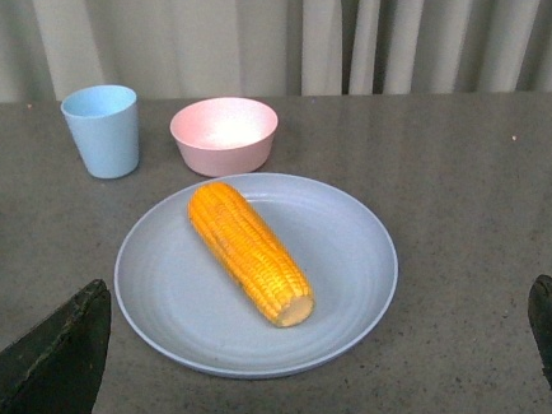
From this photo, how wide is the corn (inches)? 1.8
Find the distance between the corn located at [227, 222] and the plate located at [181, 302]. (Unit: inches) 2.8
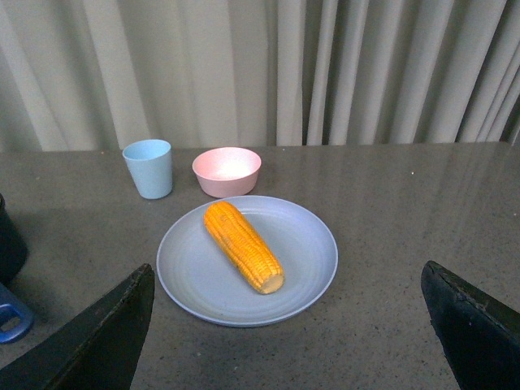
Find the distance between the corn located at [228, 227] and the plate located at [199, 278]. (Unit: inches) 2.8
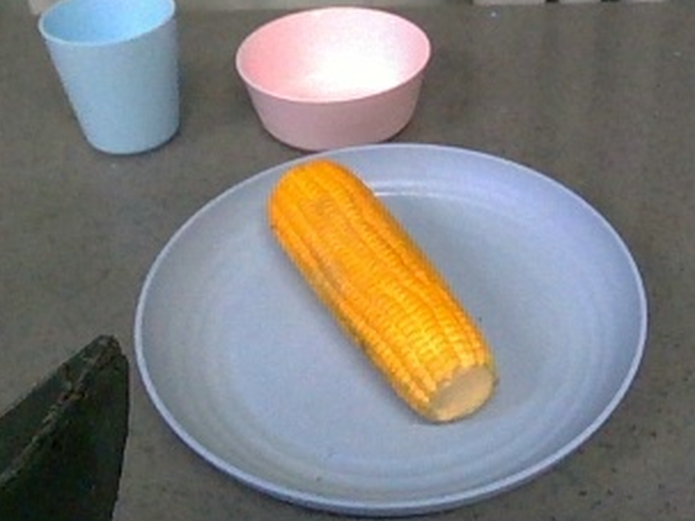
Find the distance between the plate located at [255, 377] and the corn located at [338, 232]. (Unit: inches) 2.8
